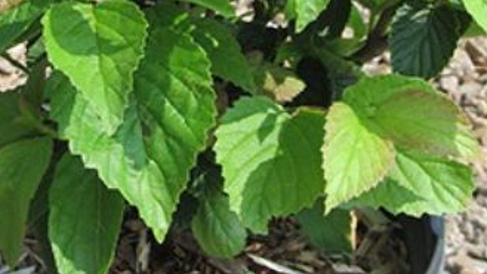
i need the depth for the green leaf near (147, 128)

0.766 m.

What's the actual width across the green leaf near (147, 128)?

0.068 m.

